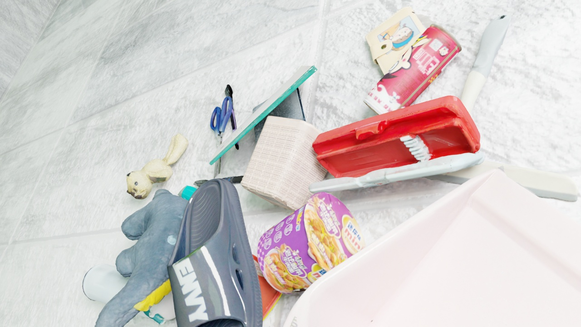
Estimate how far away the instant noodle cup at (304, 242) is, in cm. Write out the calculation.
Edges: (262, 276), (351, 213)
True size across the view ~ 13.1 cm
Apparent size = sqrt((351 - 262)**2 + (276 - 213)**2) = 109 px
Focal length ~ 420 px
Distance = focal length * true size / apparent size = 420 * 13.1 / 109 = 50.5 cm
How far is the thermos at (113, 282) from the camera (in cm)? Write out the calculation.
Edges: (83, 277), (174, 309)
True size across the view ~ 16.0 cm
Apparent size = sqrt((174 - 83)**2 + (309 - 277)**2) = 96 px
Distance = focal length * true size / apparent size = 420 * 16.0 / 96 = 70.0 cm
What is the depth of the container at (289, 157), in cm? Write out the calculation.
Edges: (305, 121), (273, 203)
True size across the view ~ 12.7 cm
Apparent size = sqrt((305 - 273)**2 + (203 - 121)**2) = 88 px
Distance = focal length * true size / apparent size = 420 * 12.7 / 88 = 60.6 cm
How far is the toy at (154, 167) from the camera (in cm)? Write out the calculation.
Edges: (127, 192), (188, 142)
True size across the view ~ 15.8 cm
Apparent size = sqrt((188 - 127)**2 + (192 - 142)**2) = 79 px
Distance = focal length * true size / apparent size = 420 * 15.8 / 79 = 84.0 cm
